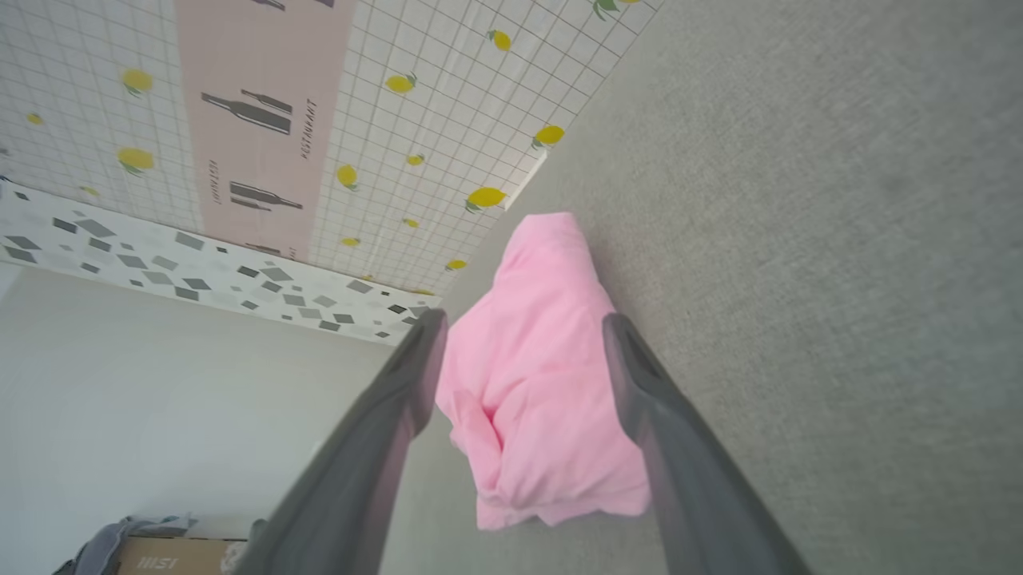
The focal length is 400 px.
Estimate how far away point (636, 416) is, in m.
0.083
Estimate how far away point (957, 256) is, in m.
0.106
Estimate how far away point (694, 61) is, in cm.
22.9
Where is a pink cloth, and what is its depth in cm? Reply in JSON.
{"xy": [523, 390], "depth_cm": 18.8}
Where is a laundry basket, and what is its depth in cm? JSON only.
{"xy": [321, 537], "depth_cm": 5.5}
